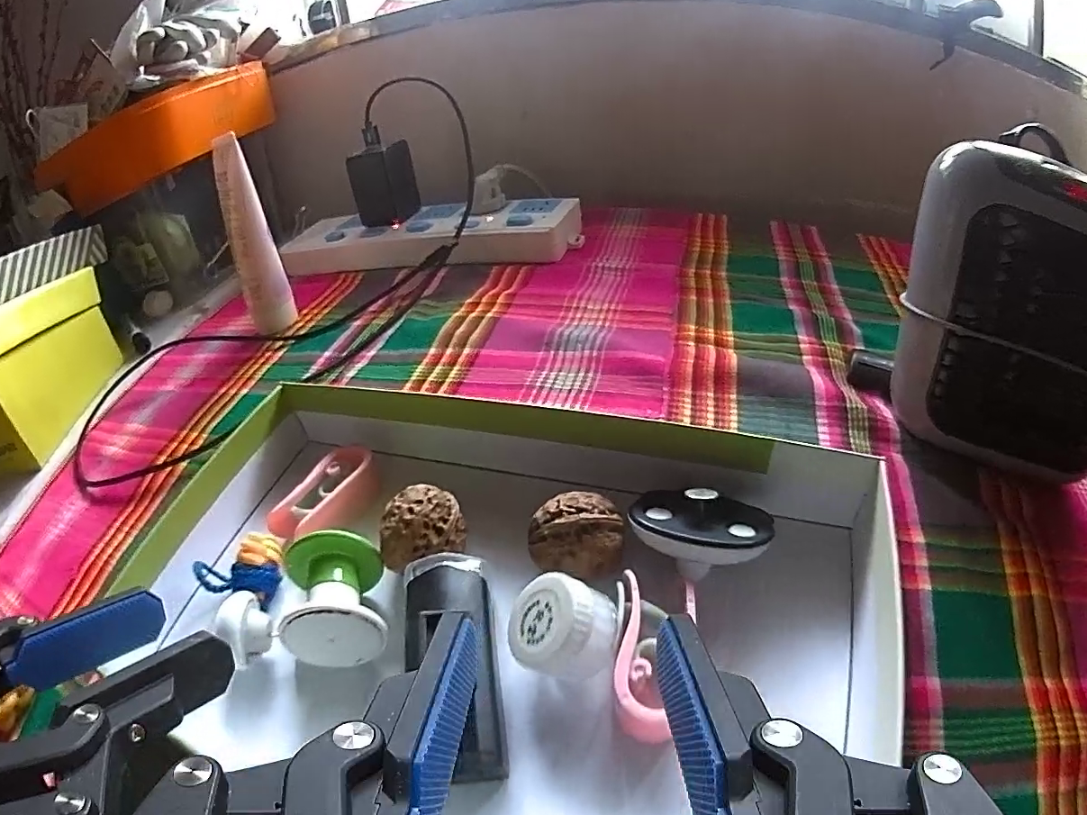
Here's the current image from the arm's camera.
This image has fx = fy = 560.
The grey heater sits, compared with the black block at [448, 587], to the right in the photo.
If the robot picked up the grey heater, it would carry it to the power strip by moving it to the left in the frame.
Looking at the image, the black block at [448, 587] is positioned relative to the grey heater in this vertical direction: down.
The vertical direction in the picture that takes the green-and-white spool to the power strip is up.
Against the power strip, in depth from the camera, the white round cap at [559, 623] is closer.
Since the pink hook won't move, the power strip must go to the right in the image to meet it.
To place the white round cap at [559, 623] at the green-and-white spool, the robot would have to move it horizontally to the left in the image.
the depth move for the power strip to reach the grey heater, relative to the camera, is closer
